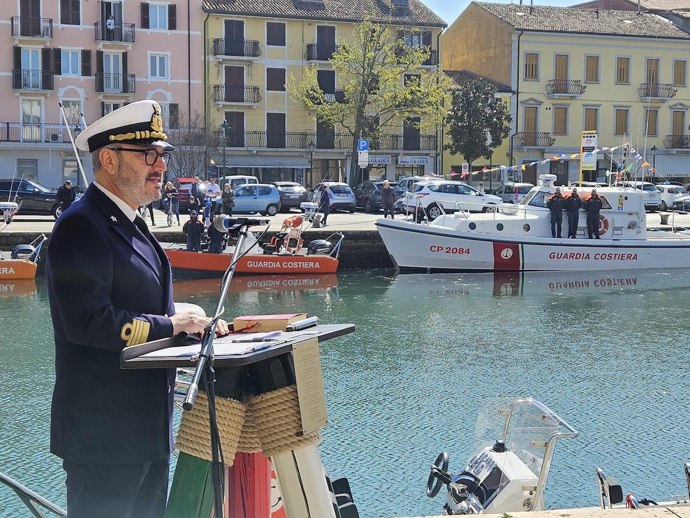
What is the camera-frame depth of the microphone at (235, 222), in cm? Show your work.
Edge pixels: (214, 219), (269, 224)
Actual size parallel to the image plane: about 19.3 cm
Size in pixels = sqrt((269 - 214)^2 + (224 - 219)^2) = 55 px
Focal length: about 900 px
Depth = focal length * actual size / size in pixels = 900 * 19.3 / 55 = 315.8 cm
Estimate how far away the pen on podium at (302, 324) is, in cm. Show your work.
Edge pixels: (285, 329), (318, 319)
Actual size parallel to the image plane: about 11.8 cm
Size in pixels = sqrt((318 - 285)^2 + (329 - 319)^2) = 34 px
Depth = focal length * actual size / size in pixels = 900 * 11.8 / 34 = 312.4 cm
